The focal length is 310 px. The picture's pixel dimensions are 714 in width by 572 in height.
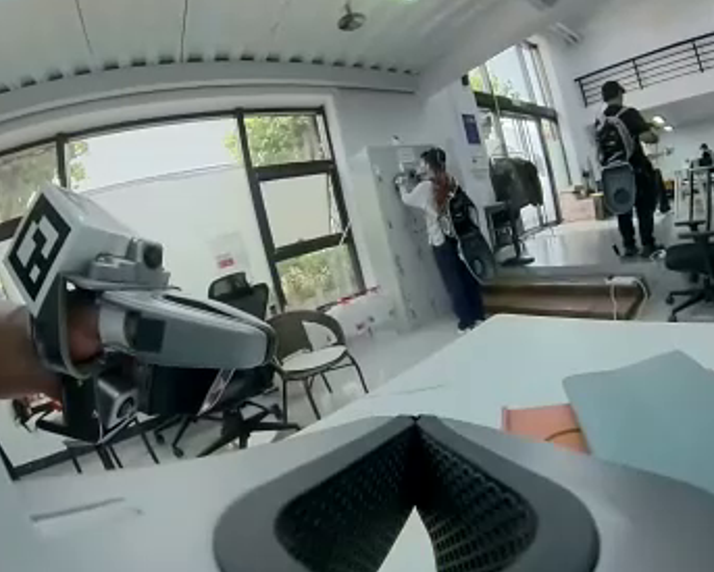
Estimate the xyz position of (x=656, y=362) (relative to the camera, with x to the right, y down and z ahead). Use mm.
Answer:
(334, 96, 256)

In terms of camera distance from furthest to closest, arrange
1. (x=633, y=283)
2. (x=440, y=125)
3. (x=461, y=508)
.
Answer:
(x=440, y=125), (x=633, y=283), (x=461, y=508)

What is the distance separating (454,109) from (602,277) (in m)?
3.101

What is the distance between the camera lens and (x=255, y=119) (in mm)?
3062

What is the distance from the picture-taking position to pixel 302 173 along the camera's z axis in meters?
3.300

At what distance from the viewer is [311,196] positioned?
3397 millimetres

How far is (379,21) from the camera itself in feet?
7.568

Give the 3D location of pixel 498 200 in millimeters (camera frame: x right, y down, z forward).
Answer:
(2025, -1243, 4133)

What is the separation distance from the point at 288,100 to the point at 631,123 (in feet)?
11.118

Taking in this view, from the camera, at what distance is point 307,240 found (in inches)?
133.27

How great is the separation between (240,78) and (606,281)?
3.731 m

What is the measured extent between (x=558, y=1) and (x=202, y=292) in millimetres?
4153

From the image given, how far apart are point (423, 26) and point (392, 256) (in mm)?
2306

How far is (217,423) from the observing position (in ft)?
7.199

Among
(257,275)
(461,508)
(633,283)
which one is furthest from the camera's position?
(257,275)

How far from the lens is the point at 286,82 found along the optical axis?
2783 mm

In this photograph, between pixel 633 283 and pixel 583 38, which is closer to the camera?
pixel 633 283

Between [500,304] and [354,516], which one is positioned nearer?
[354,516]

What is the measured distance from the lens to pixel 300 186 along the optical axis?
333.4 centimetres

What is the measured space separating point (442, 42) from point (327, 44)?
1.247 m

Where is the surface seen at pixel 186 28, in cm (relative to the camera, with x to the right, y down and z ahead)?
(-139.1, -189.5, 188.6)

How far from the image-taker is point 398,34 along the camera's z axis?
100.06 inches

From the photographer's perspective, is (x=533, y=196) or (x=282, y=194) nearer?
(x=282, y=194)
